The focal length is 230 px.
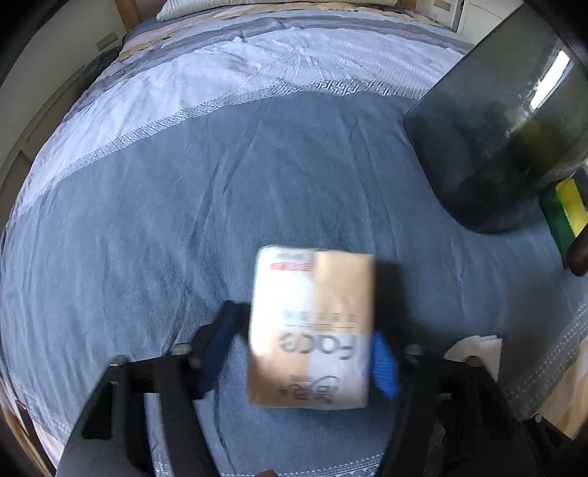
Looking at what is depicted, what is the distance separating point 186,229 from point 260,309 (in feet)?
0.236

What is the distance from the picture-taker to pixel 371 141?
145 millimetres

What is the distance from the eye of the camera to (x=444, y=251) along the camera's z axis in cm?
11.2

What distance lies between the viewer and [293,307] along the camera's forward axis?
0.084 m

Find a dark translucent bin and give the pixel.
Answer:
(495, 146)

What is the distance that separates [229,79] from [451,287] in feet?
0.937

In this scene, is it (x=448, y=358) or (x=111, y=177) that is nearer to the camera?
(x=448, y=358)

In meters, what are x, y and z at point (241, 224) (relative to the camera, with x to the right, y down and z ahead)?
(-0.030, -0.013, 0.122)

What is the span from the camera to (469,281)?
0.342ft

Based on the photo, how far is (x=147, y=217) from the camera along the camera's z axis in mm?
128

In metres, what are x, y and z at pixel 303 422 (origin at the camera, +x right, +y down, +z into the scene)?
(0.004, 0.081, 0.083)

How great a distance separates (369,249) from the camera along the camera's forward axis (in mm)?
114

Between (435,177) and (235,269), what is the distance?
141 millimetres

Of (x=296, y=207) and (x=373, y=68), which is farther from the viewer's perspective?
(x=373, y=68)

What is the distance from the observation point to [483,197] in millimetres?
104

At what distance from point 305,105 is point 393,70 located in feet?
0.532

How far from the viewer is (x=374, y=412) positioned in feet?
0.279
